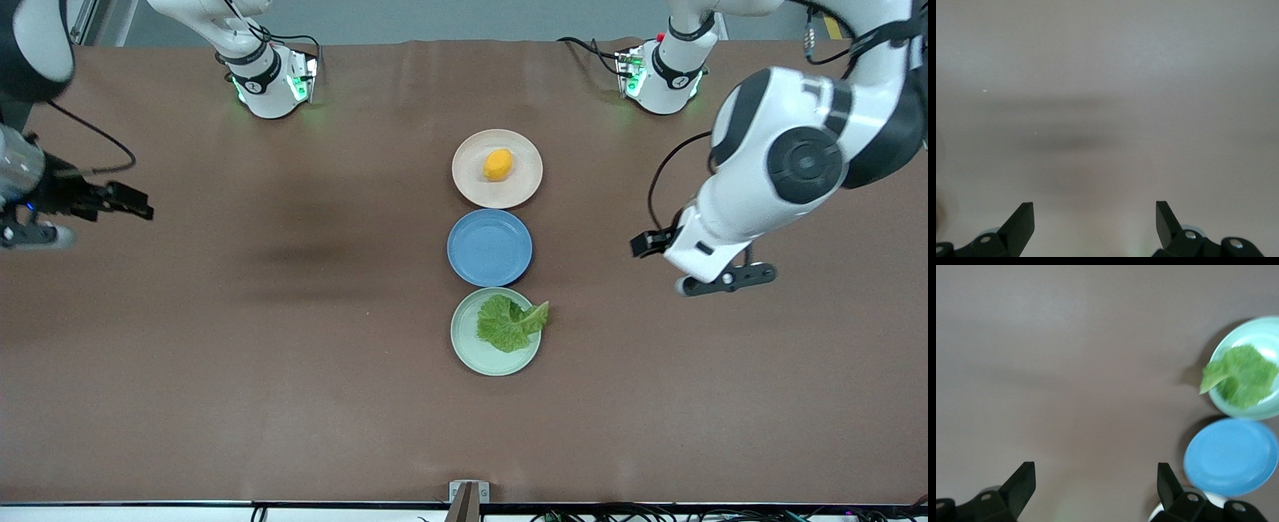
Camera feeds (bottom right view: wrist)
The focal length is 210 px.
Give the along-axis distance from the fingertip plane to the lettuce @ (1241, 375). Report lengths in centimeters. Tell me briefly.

The along-axis distance from the fingertips to the lettuce @ (1241, 375) works out to 24.4 centimeters.

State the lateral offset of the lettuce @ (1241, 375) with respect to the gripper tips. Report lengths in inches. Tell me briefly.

Relative to the jaws, the side-to-side position of the lettuce @ (1241, 375) is 10.5 inches right.

